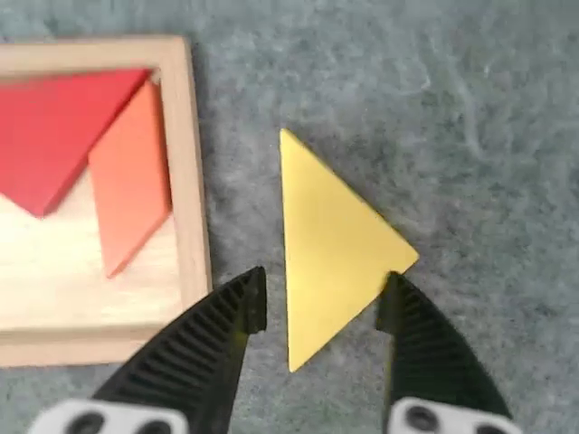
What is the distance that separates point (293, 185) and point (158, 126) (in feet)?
0.170

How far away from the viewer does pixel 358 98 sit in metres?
0.151

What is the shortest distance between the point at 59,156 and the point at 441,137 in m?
0.138

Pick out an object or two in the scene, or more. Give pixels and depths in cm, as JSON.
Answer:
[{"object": "yellow triangle", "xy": [331, 245], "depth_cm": 15.0}]

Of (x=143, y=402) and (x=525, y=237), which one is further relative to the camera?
(x=525, y=237)

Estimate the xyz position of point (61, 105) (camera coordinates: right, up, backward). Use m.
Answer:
(-0.083, 0.039, -0.143)

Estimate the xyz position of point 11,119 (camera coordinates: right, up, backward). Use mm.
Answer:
(-101, 34, -144)

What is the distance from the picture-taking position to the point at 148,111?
0.466ft

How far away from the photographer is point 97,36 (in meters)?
0.147

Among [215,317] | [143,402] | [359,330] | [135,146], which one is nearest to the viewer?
[143,402]

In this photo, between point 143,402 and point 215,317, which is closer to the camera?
point 143,402

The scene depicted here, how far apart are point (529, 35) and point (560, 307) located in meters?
0.106

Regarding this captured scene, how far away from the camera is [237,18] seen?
0.147m

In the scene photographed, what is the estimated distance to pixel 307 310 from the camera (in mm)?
154

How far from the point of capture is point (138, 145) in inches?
5.67

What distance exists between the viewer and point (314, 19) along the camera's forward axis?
0.147 metres

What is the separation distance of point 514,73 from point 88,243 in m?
0.172

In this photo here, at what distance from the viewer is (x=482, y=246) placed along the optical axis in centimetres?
16.0
